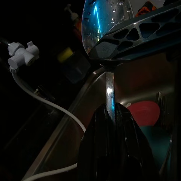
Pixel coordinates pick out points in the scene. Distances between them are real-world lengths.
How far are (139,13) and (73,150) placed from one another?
56.6cm

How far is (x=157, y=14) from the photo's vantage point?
0.288 feet

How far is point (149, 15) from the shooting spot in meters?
0.09

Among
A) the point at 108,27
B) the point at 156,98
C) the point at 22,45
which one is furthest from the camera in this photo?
the point at 156,98

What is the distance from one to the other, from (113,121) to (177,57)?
7.2cm

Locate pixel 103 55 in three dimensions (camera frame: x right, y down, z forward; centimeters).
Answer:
(0.9, -2.3, 10.0)

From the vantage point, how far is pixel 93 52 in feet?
0.35

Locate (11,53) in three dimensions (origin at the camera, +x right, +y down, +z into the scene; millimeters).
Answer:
(-191, -88, 372)

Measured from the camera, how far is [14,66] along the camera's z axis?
0.37 meters

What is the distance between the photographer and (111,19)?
0.478 ft

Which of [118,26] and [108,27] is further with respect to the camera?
[108,27]

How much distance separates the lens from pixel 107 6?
0.15 m

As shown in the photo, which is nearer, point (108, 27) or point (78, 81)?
point (108, 27)

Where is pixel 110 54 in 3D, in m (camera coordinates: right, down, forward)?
(0.013, -0.023, 0.097)

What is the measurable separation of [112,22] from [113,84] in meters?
0.07

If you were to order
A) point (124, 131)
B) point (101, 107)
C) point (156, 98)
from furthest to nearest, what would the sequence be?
point (156, 98)
point (101, 107)
point (124, 131)

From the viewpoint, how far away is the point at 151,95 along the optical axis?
2.010 feet

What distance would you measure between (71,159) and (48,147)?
86mm

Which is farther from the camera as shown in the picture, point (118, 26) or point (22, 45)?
point (22, 45)

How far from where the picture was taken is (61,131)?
0.50 meters

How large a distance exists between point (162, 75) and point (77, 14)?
17.71 inches

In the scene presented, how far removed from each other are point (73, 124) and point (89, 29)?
1.408 ft

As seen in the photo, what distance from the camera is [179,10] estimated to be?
8.2 cm
